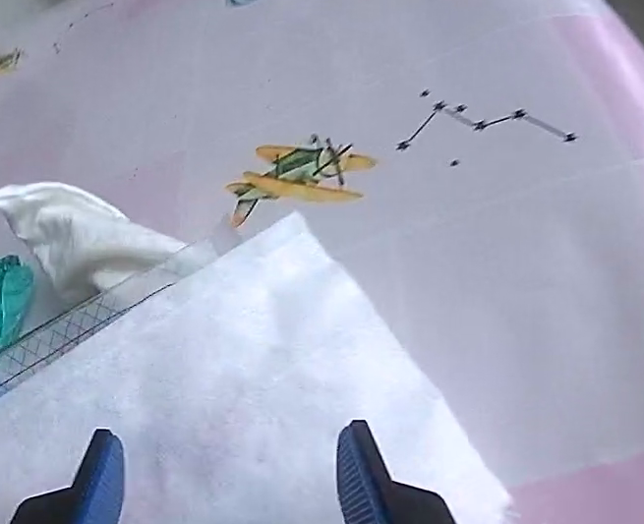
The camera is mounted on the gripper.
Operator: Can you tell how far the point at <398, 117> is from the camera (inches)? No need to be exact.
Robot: 11 inches.
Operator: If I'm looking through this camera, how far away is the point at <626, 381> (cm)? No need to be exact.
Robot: 17 centimetres.
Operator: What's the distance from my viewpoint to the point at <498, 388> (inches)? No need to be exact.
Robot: 7 inches.
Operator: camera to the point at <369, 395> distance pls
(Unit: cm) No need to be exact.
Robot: 19 centimetres.
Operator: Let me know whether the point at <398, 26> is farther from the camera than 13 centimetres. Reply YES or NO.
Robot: YES.
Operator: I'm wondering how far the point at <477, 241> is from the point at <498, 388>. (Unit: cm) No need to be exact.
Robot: 6 centimetres.
